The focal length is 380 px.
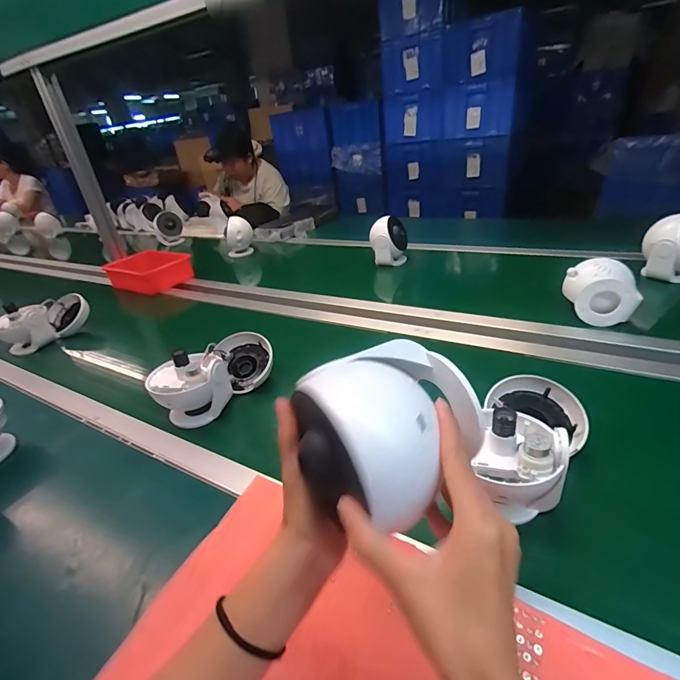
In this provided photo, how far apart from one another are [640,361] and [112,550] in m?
0.797

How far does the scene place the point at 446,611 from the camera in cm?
19.4

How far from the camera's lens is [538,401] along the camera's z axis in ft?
1.746

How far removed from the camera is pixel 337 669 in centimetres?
31.6

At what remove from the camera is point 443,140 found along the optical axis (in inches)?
95.11

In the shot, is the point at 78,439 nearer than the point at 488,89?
Yes

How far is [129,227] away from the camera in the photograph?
6.638 ft

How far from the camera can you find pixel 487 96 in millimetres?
2157

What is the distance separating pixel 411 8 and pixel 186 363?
2562mm

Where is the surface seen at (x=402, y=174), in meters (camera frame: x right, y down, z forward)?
(0.442, -1.174, 2.724)

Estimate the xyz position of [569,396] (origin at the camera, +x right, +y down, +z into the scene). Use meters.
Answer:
(0.302, 0.075, 0.507)

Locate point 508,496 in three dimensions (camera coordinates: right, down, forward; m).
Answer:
(0.167, 0.155, 0.380)

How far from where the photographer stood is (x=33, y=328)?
93.1 cm

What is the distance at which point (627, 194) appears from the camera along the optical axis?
2073 millimetres

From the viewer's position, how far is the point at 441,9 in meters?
2.189

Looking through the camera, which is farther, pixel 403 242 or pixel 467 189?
pixel 467 189

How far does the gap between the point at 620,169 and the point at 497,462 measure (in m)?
2.438

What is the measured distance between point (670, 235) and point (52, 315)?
1.451 metres

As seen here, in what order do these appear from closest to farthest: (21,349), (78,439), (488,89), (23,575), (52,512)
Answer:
1. (23,575)
2. (52,512)
3. (78,439)
4. (21,349)
5. (488,89)

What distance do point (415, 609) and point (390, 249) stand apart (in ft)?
3.343

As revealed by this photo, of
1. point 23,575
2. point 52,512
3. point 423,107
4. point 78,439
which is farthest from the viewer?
point 423,107

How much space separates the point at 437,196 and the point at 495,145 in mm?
461

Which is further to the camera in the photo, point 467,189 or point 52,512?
point 467,189
